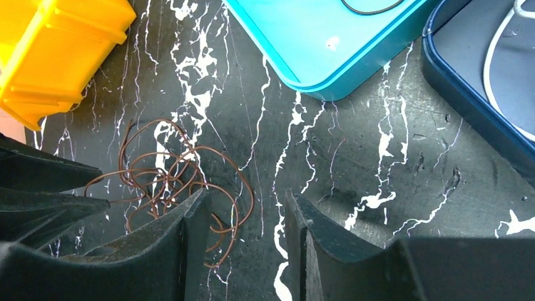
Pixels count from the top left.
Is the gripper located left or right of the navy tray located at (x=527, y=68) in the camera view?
Left

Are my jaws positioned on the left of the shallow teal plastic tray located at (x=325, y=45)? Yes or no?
Yes

